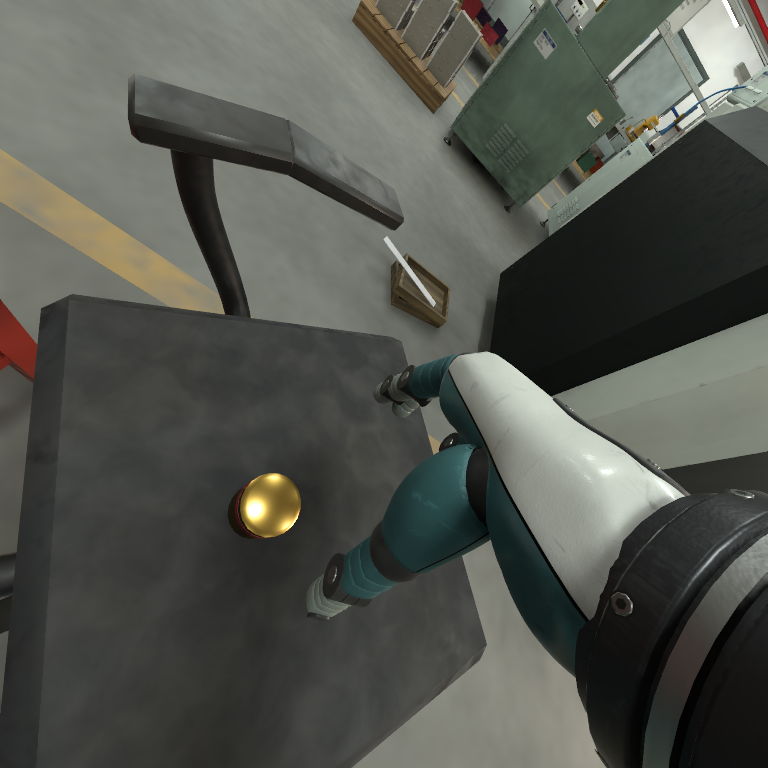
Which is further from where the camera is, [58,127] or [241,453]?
[58,127]

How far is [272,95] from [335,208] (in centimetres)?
58.2

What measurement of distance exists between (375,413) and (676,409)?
0.840 metres

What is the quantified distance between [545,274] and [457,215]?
0.914 m

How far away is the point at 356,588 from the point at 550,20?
297.6 cm

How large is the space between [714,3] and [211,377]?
10586mm

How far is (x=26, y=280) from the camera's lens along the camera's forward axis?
676 mm

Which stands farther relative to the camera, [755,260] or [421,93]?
[421,93]

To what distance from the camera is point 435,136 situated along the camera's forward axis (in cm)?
242.7

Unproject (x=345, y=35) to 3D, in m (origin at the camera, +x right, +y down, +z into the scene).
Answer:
(-0.250, -2.262, 2.173)

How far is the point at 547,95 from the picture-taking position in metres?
2.151

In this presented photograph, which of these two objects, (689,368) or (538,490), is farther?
(689,368)

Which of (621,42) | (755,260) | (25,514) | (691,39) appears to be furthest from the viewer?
(691,39)

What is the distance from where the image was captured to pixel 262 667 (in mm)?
286

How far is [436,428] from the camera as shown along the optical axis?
4.000 feet

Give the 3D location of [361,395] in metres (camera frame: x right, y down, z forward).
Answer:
(-0.031, 0.016, 0.467)

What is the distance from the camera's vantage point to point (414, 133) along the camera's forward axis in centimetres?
221.1

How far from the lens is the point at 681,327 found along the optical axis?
0.844 metres

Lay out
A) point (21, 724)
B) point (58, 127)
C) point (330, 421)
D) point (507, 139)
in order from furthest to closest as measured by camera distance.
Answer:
1. point (507, 139)
2. point (58, 127)
3. point (330, 421)
4. point (21, 724)

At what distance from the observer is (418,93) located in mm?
2526

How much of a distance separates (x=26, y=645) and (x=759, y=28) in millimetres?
11102

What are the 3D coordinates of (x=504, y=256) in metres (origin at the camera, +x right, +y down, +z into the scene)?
(0.828, -0.876, 2.299)

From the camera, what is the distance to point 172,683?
0.251 m
